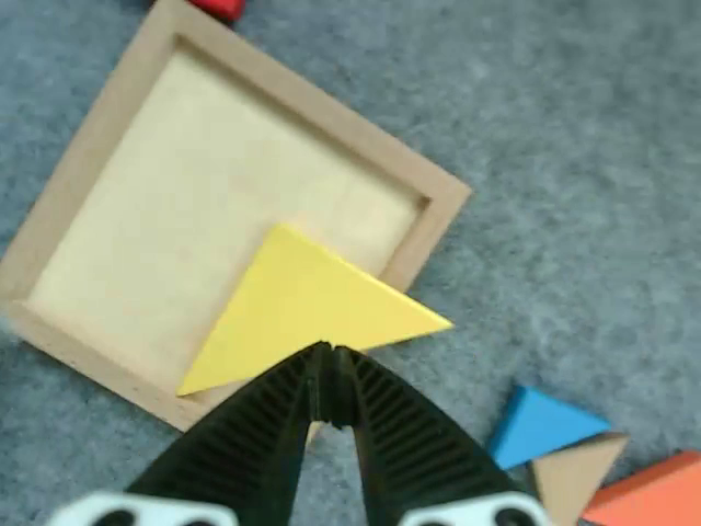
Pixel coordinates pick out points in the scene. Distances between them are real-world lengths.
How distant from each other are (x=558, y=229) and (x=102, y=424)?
17.5 centimetres

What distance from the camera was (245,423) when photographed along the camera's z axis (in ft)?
0.306

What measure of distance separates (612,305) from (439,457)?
0.120 m

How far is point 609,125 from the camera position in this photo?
0.569ft

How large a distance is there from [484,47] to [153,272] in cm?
13.8

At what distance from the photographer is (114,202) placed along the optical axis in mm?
168

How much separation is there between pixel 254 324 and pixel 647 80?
0.525ft

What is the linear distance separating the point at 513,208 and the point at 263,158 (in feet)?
0.291

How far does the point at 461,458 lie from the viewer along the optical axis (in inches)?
3.38

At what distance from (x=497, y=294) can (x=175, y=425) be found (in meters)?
0.120

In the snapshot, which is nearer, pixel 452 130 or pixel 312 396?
pixel 312 396

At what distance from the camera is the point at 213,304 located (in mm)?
172

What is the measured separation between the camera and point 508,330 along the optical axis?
17.7cm

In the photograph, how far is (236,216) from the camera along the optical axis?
0.170 meters

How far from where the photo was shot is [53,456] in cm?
17.5

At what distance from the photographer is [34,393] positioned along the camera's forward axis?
17.4 centimetres

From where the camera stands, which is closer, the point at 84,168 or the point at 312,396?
the point at 312,396

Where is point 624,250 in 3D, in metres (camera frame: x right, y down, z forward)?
(0.093, -0.005, 0.176)

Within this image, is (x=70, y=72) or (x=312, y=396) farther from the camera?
(x=70, y=72)

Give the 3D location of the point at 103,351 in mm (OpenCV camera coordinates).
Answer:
(-88, 30, 167)

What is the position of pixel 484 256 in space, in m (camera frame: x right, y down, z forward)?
(0.043, -0.002, 0.175)
